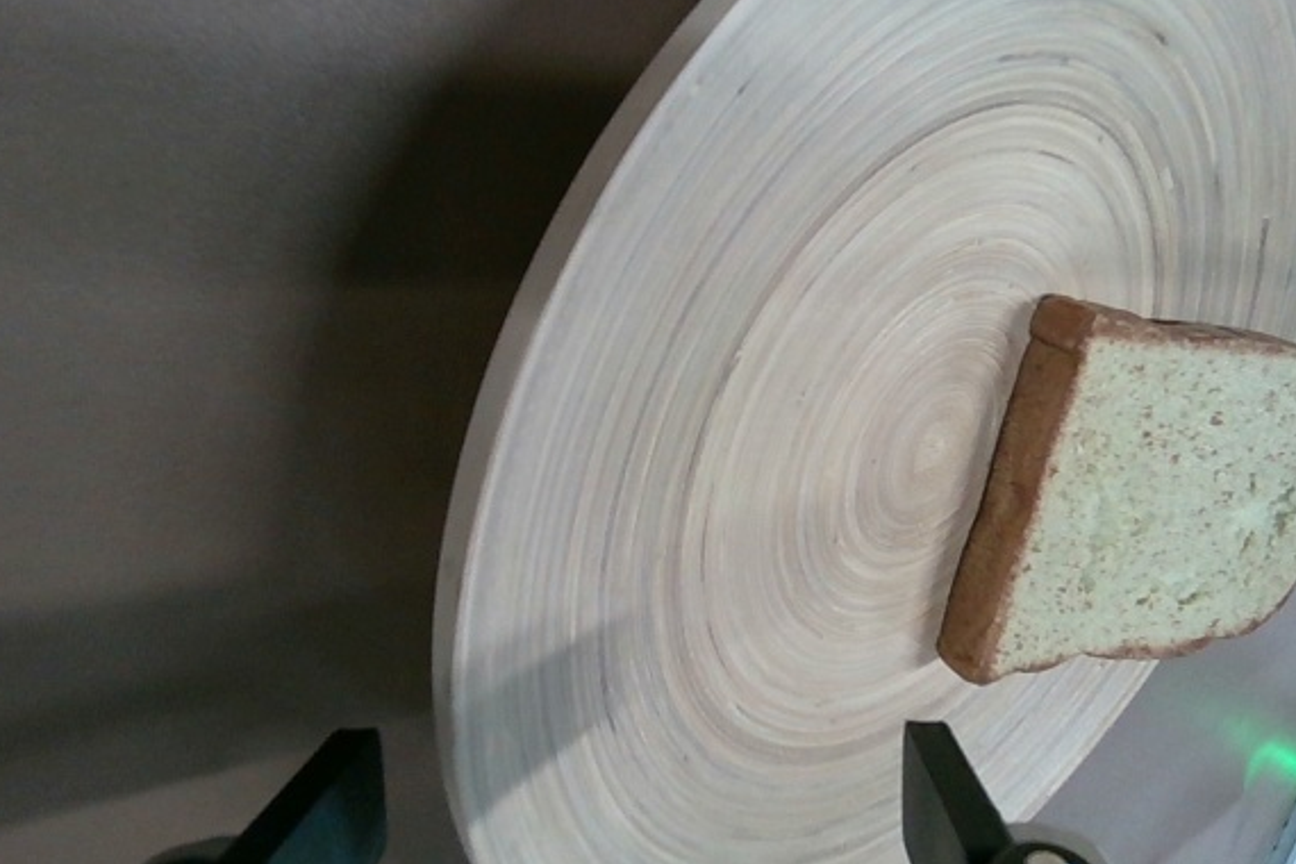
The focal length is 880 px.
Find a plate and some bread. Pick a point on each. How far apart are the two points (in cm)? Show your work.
Plate: pixel (835, 312), depth ~ 19.3 cm
Bread: pixel (1174, 517), depth ~ 27.1 cm
Gap in the image plane ~ 12.9 cm
Depth gap = 27.1 - 19.3 = 7.8 cm
Total distance = sqrt(gap in the image plane**2 + depth gap**2) = sqrt(12.9**2 + 7.8**2) = 15.1 cm
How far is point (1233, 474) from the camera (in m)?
0.274
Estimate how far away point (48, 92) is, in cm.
10.7
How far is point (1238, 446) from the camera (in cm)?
27.1
